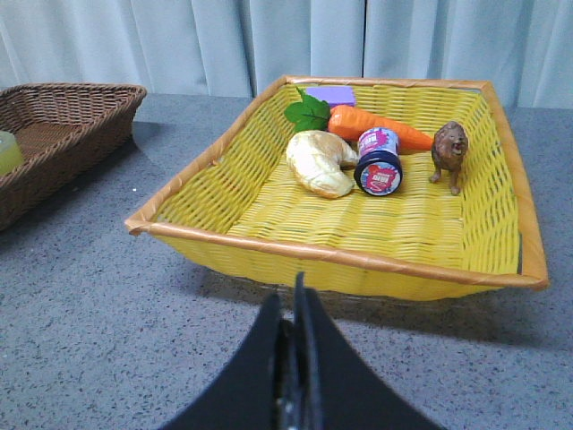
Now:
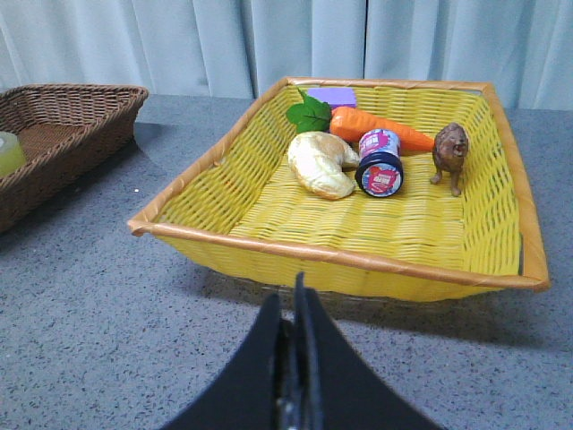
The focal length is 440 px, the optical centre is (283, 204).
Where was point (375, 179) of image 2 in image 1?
[374, 178]
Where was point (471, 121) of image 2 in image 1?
[470, 119]
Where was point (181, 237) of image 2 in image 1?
[178, 237]
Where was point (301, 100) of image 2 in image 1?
[299, 99]
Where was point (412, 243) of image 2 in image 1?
[411, 241]
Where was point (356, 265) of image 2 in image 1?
[355, 264]
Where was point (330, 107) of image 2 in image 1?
[329, 106]
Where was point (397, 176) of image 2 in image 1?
[396, 175]
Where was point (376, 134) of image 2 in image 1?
[375, 133]
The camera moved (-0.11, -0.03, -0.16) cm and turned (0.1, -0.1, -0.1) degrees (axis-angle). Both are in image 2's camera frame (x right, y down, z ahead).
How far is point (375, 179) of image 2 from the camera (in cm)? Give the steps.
Same point in image 1: (374, 178)
Lens distortion: small
Corrected for the turn = (374, 178) rotated by (-0.1, 0.1, 0.1) degrees = (375, 179)
Shift in x = 375 - 375 = 0 px, too small to triangulate
Depth ≈ 45.9 cm
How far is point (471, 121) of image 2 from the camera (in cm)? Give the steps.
Same point in image 1: (470, 119)
Lens distortion: small
Corrected for the turn = (470, 119) rotated by (-0.1, 0.1, 0.1) degrees = (471, 120)
Shift in y = 120 - 121 = -1 px, too small to triangulate
Depth ≈ 55.2 cm
